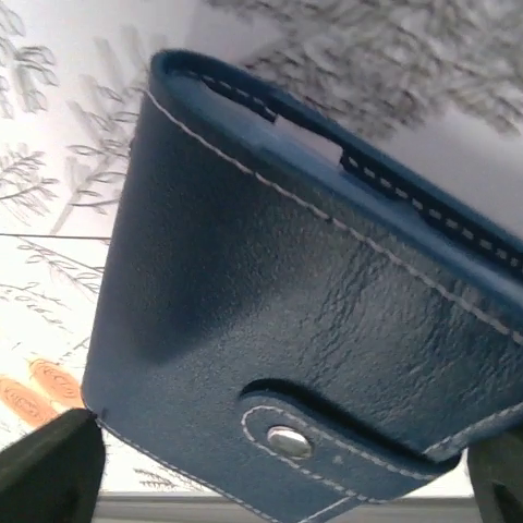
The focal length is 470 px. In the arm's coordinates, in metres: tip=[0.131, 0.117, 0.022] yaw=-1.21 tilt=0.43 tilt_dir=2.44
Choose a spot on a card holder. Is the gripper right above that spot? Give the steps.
Card holder: at (307, 327)
Spot straight below the gripper: (290, 431)
Offset right in the picture ~ 0.005 m
Offset up in the picture ~ 0.035 m
Picture right, in the arm's axes = (cos(yaw), sin(yaw)) = (cos(-1.21), sin(-1.21)) = (0.353, -0.936)
Picture up, in the arm's axes = (-sin(yaw), cos(yaw)) = (0.936, 0.353)
Move = offset right * picture right + offset up * picture up = 0.005 * (0.353, -0.936) + 0.035 * (0.936, 0.353) = (0.035, 0.008) m
Goal = tip + move = (0.131, 0.117) + (0.035, 0.008) = (0.166, 0.125) m
Length of the move = sqrt(0.035**2 + 0.008**2) = 0.036 m
Lined up (within 0.02 m)? 0.036 >= 0.02, so no
